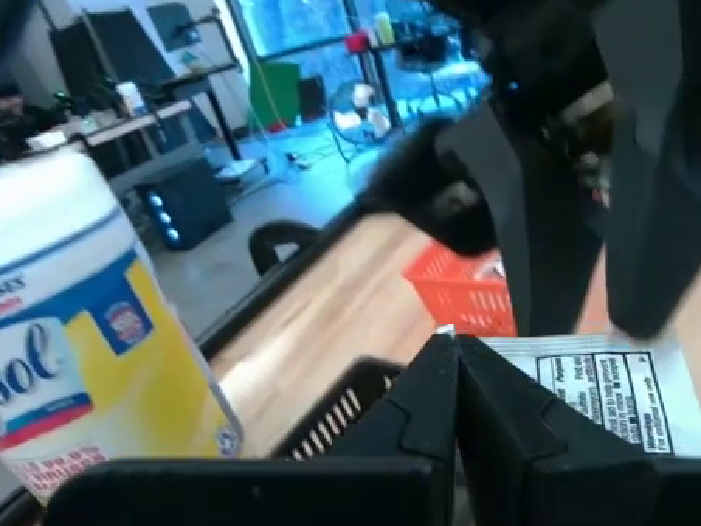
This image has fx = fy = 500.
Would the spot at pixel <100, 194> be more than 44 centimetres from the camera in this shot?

no

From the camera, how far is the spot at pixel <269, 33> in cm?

493.7

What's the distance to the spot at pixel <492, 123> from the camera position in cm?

14.2

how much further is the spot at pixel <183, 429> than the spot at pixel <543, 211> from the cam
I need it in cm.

16.2

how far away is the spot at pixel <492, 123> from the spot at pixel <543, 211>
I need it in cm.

3.5

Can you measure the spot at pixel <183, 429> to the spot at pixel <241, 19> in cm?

532.2

